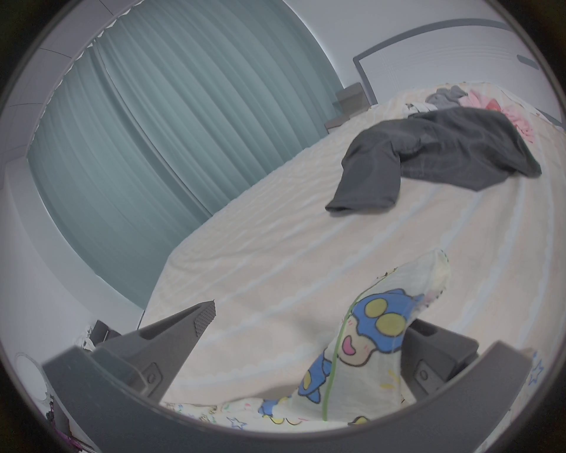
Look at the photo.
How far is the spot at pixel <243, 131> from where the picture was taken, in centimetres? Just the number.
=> 104.4
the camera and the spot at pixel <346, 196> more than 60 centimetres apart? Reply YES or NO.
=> NO.
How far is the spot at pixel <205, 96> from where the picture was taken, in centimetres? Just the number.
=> 84.2
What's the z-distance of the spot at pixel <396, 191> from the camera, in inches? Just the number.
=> 8.5
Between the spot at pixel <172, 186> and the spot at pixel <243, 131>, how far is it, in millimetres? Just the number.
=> 708
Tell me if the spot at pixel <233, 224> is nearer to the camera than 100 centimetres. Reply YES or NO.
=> YES.
